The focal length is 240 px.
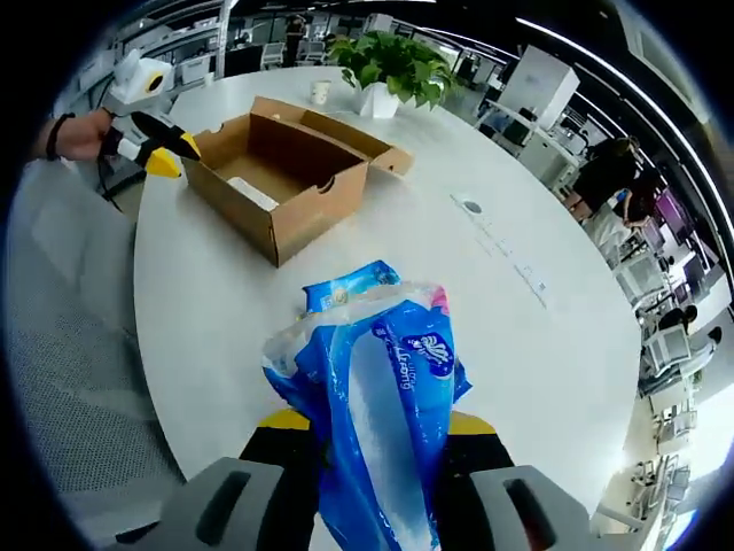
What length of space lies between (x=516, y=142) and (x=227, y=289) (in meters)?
4.62

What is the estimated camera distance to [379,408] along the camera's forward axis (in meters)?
0.07

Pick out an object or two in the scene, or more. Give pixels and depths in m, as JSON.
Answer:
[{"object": "tissue pack", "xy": [384, 403], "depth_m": 0.074}]

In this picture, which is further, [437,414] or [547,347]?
[547,347]

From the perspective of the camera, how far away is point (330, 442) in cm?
7.0

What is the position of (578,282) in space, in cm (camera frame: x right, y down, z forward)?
(49.6, -3.2, 44.5)

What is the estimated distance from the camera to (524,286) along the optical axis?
0.37 meters

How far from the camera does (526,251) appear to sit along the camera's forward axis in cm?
42.7

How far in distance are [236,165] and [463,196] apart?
46.1 centimetres

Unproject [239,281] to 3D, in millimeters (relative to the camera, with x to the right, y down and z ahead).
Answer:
(-162, -17, 254)

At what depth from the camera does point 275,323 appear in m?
0.24

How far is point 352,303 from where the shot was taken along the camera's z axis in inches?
3.86

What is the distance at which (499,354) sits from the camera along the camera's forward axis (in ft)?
0.95

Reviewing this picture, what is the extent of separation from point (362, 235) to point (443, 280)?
128mm

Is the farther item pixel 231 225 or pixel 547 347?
pixel 547 347

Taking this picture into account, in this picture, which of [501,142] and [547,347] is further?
[501,142]

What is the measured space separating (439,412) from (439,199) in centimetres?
43.2

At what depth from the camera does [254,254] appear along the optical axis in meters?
0.28
